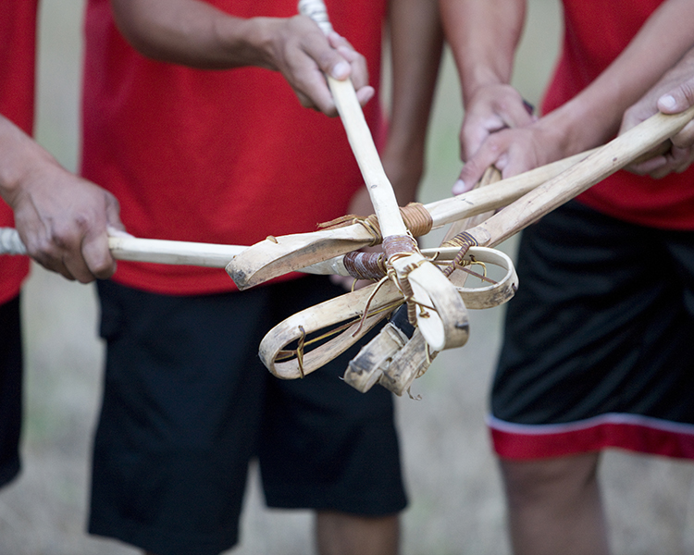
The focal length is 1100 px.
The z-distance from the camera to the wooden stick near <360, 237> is 1.22 m.
